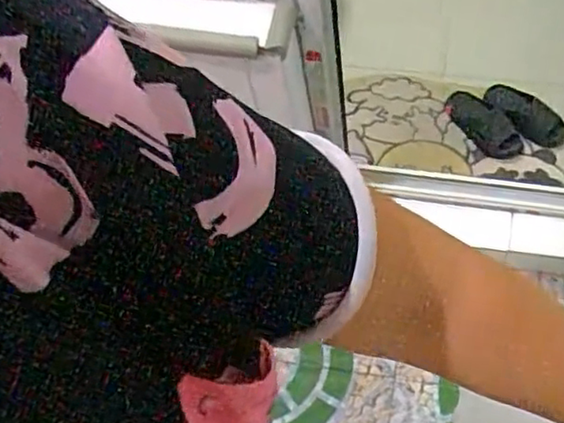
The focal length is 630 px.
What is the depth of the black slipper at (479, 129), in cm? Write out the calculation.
Edge pixels: (454, 92), (516, 156)
Physical size parallel to the image plane: about 24.6 cm
Apparent size = sqrt((516 - 454)^2 + (156 - 92)^2) = 89 px
Depth = focal length * physical size / apparent size = 630 * 24.6 / 89 = 174.1 cm
